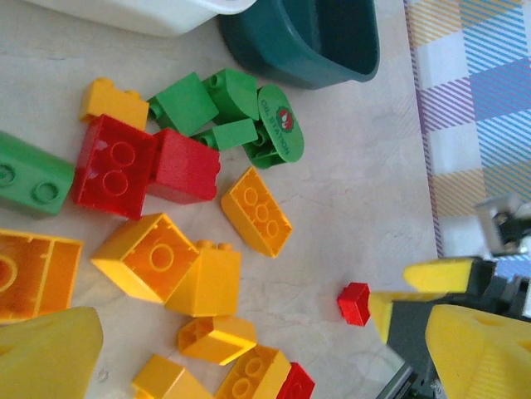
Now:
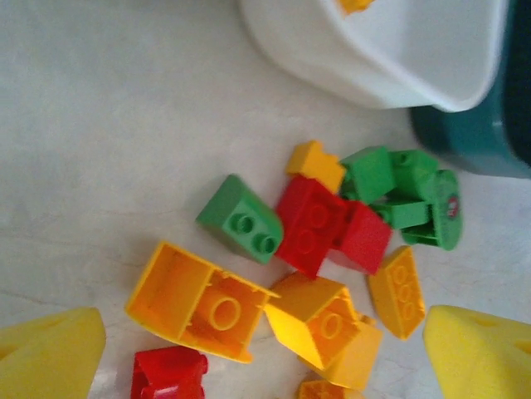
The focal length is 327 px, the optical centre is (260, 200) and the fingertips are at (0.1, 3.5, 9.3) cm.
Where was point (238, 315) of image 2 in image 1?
[16, 272]
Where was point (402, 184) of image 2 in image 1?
[224, 107]
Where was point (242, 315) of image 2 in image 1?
[22, 271]
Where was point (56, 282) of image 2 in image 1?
out of view
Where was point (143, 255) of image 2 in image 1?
out of view
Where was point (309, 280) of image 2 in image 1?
[134, 222]
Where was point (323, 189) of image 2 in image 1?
[119, 124]
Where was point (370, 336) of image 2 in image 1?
[225, 259]
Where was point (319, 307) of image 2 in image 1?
[136, 241]
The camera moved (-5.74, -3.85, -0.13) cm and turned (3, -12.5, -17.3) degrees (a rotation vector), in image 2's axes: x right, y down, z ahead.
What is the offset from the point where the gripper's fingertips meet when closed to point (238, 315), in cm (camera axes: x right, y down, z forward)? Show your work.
Match in image 1: (16, 272)
Lens distortion: small
Without the rotation = (16, 272) rotated by (-3, 12.5, 17.3) degrees = (100, 222)
Shift in x = 100 − 238 = -138 px
Pixels from centre = 100 − 260 = -160 px
Depth = (focal length × move right − pixels from centre × move ahead) ÷ shift = (327 × (-5.74) − (-160) × (-0.13)) ÷ (-138) = (-1876.98 − 20.8) ÷ (-138) = -1897.78 ÷ (-138) = 13.8 cm
Right of the camera = (x − centre x) × depth ÷ focal length = (238 − 260) × 13.8 ÷ 327 = -0.9 cm
Down from the camera = (y − centre y) × depth ÷ focal length = (315 − 200) × 13.8 ÷ 327 = 4.9 cm
From the fingertips = (right, down, depth) − fingertips = (-0.9, 4.9, 13.8) − (0.1, 3.5, 9.3) = (-1.0, 1.4, 4.5) cm
Between the fingers? no
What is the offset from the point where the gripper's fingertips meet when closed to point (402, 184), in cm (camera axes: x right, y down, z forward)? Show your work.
Match in image 1: (224, 107)
Lens distortion: small
Without the rotation = (224, 107) rotated by (-3, 12.5, 17.3) degrees = (321, 129)
Shift in x = 321 − 402 = -81 px
Pixels from centre = 321 − 260 = 61 px
Depth = (focal length × move right − pixels from centre × move ahead) ÷ shift = (327 × (-5.74) − 61 × (-0.13)) ÷ (-81) = (-1876.98 − (-7.93)) ÷ (-81) = -1869.05 ÷ (-81) = 23.1 cm
Right of the camera = (x − centre x) × depth ÷ focal length = (402 − 260) × 23.1 ÷ 327 = 10.0 cm
Down from the camera = (y − centre y) × depth ÷ focal length = (184 − 200) × 23.1 ÷ 327 = -1.1 cm
From the fingertips = (right, down, depth) − fingertips = (10.0, -1.1, 23.1) − (0.1, 3.5, 9.3) = (9.9, -4.6, 13.8) cm
Between the fingers? no
